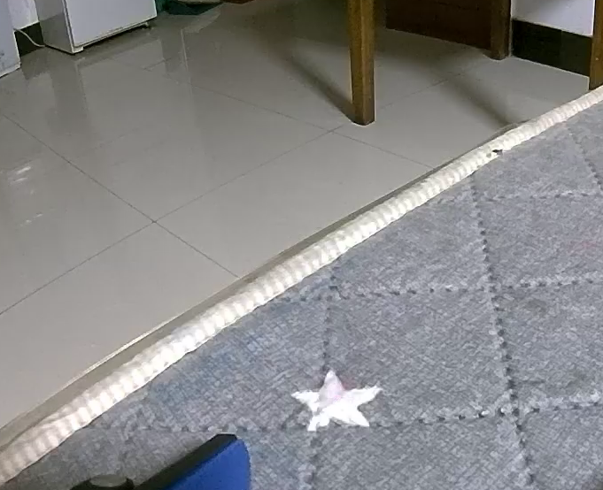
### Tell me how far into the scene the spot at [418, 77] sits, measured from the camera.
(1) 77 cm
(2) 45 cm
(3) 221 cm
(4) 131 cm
3

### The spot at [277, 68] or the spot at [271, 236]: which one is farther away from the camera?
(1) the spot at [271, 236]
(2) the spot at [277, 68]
2

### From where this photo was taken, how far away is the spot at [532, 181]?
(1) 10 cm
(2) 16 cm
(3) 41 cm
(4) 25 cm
4

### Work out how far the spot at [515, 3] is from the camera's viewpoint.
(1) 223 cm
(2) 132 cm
1

